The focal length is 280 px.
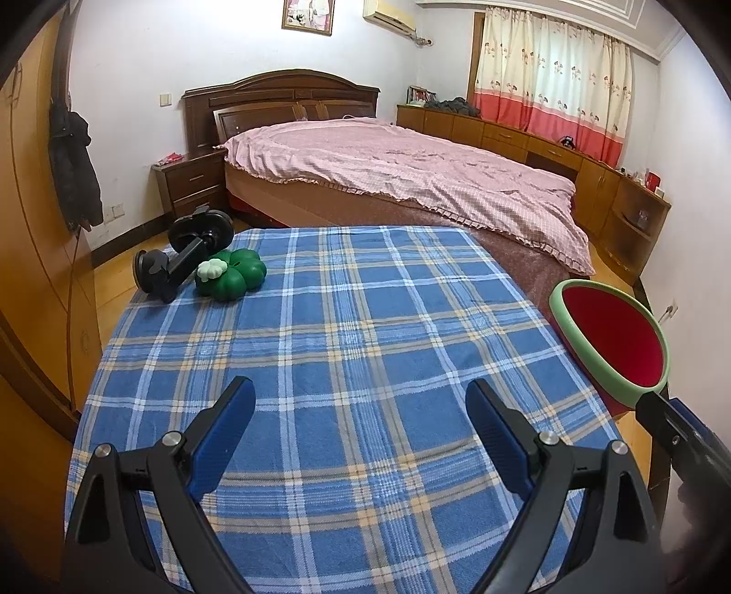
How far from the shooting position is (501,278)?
387 millimetres

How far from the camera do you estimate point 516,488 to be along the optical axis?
0.061m

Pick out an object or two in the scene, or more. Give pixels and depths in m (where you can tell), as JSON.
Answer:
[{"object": "blue plaid table", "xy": [356, 338], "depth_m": 0.285}, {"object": "black suction mount", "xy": [183, 256], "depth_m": 0.313}, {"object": "wardrobe", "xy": [28, 256]}, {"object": "pink cover", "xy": [402, 178], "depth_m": 0.966}]

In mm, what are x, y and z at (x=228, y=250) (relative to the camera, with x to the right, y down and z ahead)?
(-211, -83, 404)

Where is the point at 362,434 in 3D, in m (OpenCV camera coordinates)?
(0.000, 0.105, 0.206)

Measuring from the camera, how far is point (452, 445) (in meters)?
0.198

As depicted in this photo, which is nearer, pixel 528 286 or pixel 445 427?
pixel 445 427

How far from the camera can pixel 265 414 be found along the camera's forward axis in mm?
213

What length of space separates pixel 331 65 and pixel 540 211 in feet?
8.136

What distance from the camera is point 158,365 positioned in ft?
0.765

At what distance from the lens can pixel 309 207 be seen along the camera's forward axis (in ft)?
3.879

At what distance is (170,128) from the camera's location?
1.299 m

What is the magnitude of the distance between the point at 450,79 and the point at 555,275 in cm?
344.6

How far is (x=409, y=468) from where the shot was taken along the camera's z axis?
0.602ft

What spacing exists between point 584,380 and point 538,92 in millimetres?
3458

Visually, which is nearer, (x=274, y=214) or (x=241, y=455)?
(x=241, y=455)

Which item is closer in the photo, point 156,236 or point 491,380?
point 491,380

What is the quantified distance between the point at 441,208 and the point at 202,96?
1.836 metres
